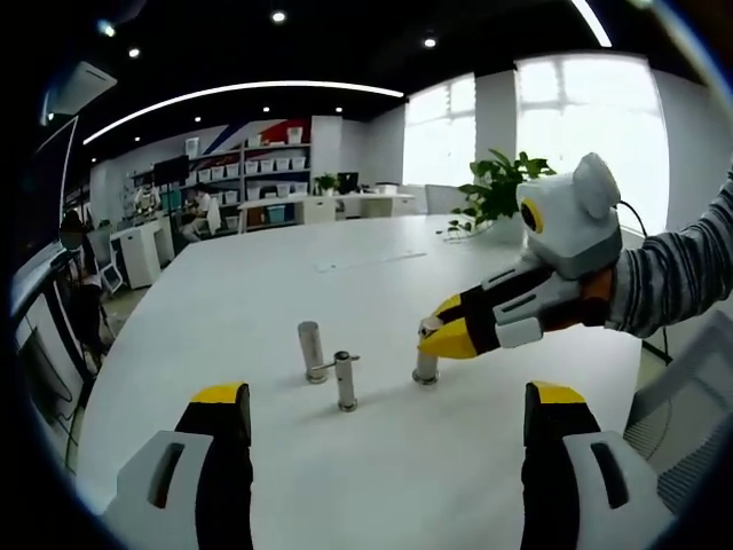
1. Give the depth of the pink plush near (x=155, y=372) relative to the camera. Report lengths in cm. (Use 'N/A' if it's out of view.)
N/A
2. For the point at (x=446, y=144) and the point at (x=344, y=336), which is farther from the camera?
It's the point at (x=446, y=144).
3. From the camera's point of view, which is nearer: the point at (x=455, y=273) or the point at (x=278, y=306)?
The point at (x=278, y=306) is closer to the camera.
